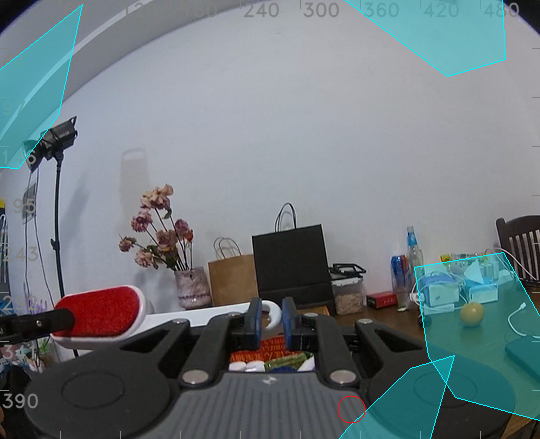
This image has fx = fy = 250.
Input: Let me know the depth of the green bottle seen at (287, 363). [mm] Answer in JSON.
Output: {"answer_mm": 468}
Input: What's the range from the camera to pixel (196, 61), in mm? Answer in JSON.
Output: {"answer_mm": 1085}
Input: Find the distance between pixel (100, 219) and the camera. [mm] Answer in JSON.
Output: {"answer_mm": 1183}
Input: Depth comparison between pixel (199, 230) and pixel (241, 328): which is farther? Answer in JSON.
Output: {"answer": "pixel (199, 230)"}
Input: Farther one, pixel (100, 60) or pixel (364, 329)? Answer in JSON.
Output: {"answer": "pixel (100, 60)"}
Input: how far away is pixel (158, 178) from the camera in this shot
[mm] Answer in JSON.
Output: {"answer_mm": 1100}
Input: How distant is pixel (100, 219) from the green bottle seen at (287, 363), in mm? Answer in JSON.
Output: {"answer_mm": 1287}
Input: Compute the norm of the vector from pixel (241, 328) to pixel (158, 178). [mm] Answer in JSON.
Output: {"answer_mm": 1189}
